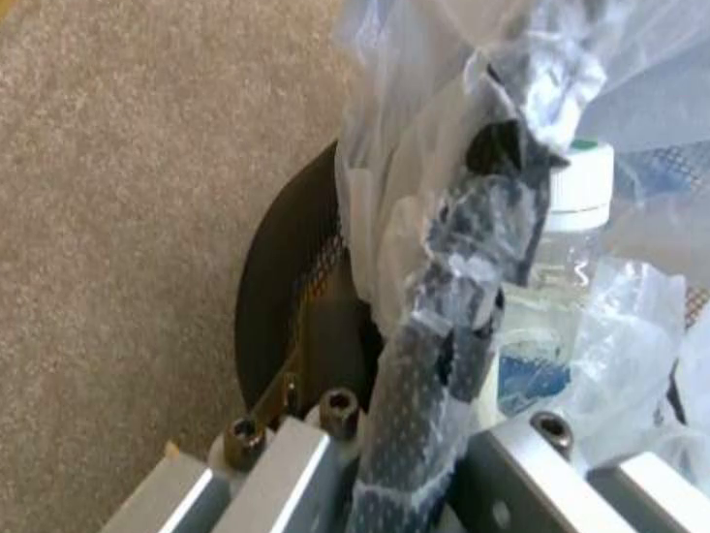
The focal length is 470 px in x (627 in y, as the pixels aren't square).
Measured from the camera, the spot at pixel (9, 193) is 30.8 cm away.
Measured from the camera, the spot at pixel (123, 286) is 32.5 cm away.
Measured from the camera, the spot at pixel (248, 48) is 42.0 cm away.
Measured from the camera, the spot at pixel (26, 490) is 27.2 cm away.
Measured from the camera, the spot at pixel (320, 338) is 12.6 cm away.
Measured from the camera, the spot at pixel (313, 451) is 9.3 cm away.
